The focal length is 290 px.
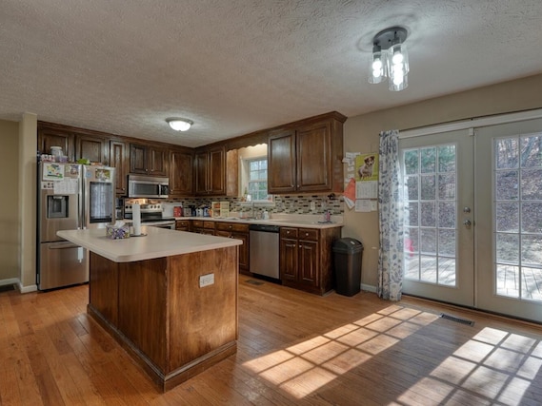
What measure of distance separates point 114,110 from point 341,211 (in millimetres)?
3158

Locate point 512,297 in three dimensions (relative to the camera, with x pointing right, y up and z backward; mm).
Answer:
(2324, -905, -2724)

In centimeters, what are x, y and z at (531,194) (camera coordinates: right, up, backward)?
(241, 8, -263)

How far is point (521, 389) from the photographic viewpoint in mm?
1748

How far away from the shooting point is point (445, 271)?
311 centimetres

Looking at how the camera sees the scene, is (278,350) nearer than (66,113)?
Yes

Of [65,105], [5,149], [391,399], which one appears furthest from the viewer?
[5,149]

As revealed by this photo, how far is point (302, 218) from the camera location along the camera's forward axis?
14.4 ft

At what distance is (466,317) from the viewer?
2.81 metres

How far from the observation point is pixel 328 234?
3.62m

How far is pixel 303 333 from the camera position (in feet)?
8.23

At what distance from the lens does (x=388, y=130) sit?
3461 millimetres

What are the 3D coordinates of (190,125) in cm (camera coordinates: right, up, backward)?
(-115, 111, -412)

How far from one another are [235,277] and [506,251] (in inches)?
103

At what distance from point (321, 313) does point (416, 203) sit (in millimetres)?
1673

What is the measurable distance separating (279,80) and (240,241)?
5.13 feet

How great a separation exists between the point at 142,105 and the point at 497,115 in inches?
146

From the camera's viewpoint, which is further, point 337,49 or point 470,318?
point 470,318

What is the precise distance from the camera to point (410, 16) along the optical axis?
174cm

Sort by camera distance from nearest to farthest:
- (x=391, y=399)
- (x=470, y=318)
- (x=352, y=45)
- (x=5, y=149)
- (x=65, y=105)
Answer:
(x=391, y=399), (x=352, y=45), (x=470, y=318), (x=65, y=105), (x=5, y=149)

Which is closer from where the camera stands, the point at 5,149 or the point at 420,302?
the point at 420,302

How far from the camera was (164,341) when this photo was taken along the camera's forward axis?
5.83 ft

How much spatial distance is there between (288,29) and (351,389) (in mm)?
2334
